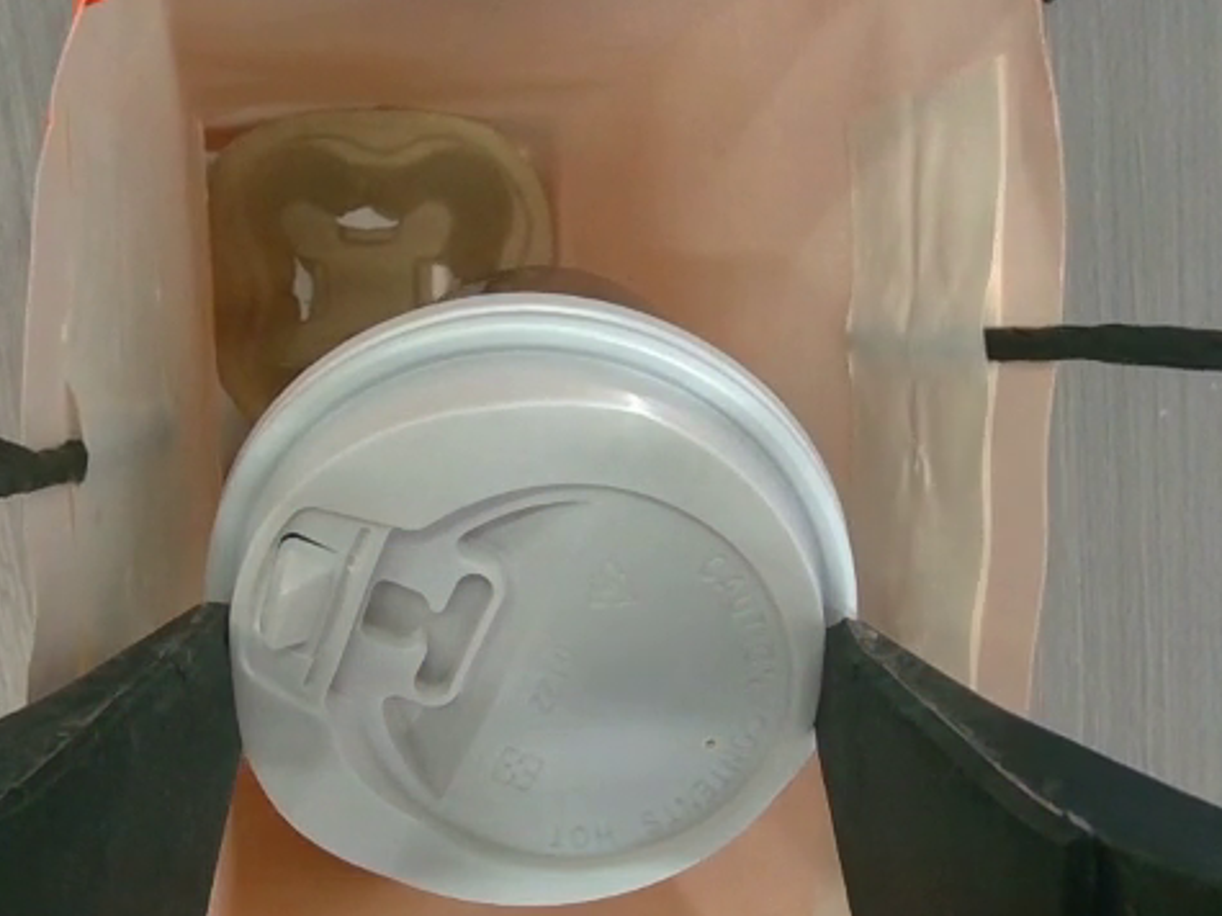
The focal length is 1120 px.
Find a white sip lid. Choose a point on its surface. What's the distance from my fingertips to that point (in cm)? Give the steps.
Where the fingertips would meet: at (529, 635), depth ~ 14.9 cm
White sip lid: at (531, 562), depth ~ 13.7 cm
Forward = object depth - fingertip depth = 13.7 - 14.9 = -1.2 cm
Right of the fingertips ~ 0.0 cm
Down from the fingertips ~ -1.0 cm
Distance = sqrt(forward**2 + right**2 + down**2) = sqrt((-1.2)**2 + 0.0**2 + (-1.0)**2) = 1.6 cm
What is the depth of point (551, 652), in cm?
14.1
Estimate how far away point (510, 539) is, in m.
0.14
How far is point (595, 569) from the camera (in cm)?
13.7
